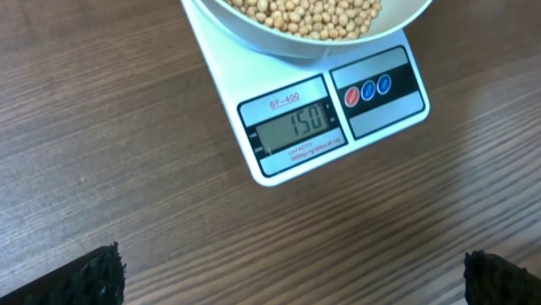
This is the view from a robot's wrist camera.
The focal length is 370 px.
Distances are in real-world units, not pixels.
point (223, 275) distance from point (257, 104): 12.0cm
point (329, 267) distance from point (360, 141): 9.6cm
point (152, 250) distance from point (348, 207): 14.2cm
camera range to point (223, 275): 26.2cm
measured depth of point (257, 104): 25.7cm
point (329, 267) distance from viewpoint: 27.3cm
